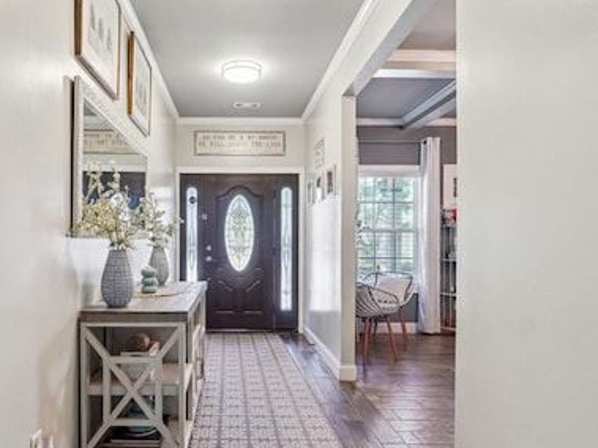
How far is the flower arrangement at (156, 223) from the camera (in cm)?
292.8
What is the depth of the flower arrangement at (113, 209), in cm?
227.1
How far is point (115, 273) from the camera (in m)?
2.289
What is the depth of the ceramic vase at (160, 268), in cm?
340.9
